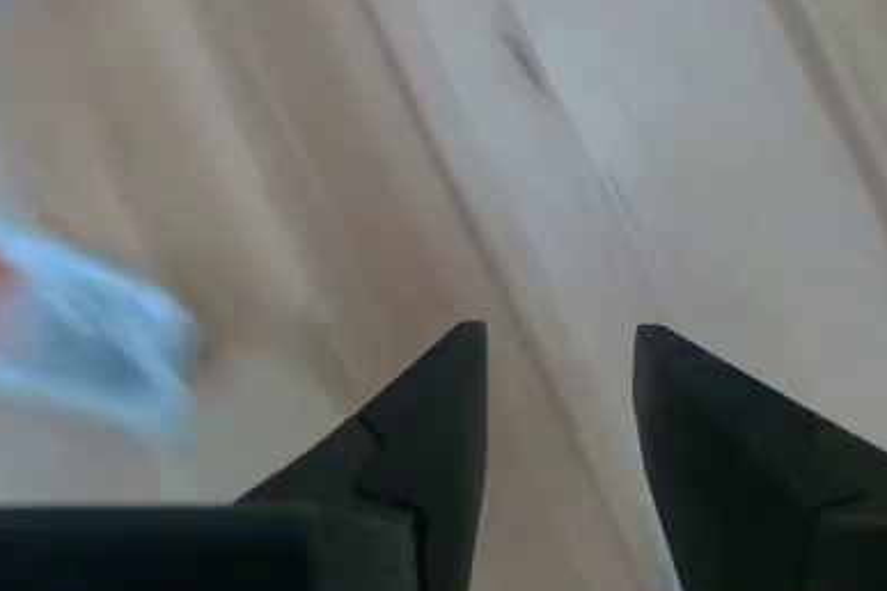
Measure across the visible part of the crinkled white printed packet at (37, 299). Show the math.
True span ≈ 3.1 cm
Edges: (12, 395), (53, 240)
Span in pixels = sqrt((53 - 12)^2 + (395 - 240)^2) = 160 px
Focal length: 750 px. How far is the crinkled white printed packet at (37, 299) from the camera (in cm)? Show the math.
Distance from the camera = focal length * true span / span in pixels = 750 * 3.1 / 160 = 14.5 cm
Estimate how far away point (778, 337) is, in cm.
15.2
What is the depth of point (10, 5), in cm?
14.8
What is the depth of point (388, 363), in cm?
14.8
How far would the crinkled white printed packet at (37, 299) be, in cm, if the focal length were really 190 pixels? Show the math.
Distance from the camera = focal length * true span / span in pixels = 190 * 3.1 / 160 = 3.7 cm
